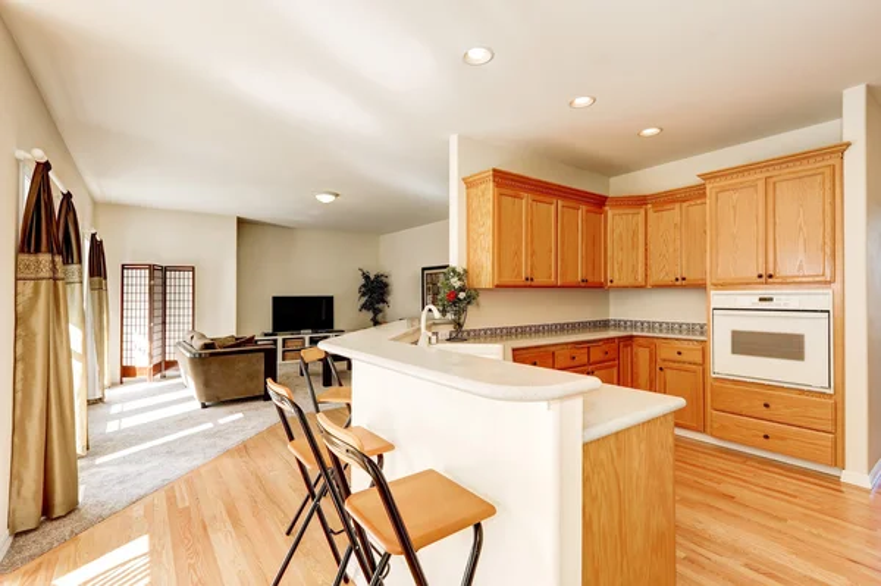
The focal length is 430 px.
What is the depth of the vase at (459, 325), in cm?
386.9
